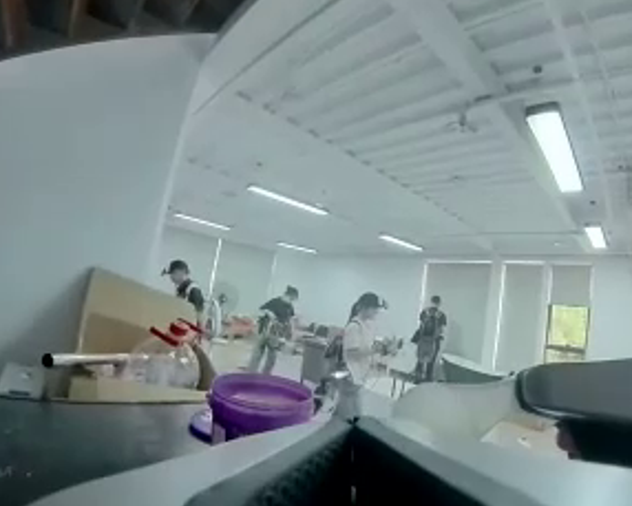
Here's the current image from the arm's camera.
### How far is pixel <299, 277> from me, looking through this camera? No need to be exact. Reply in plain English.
I'd estimate 5.4 metres.

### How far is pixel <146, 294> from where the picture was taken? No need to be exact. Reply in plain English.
About 1.6 metres.

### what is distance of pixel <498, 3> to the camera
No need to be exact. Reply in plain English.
1.3 metres or so.

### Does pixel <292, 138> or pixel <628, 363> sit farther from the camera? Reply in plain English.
It would be pixel <292, 138>.

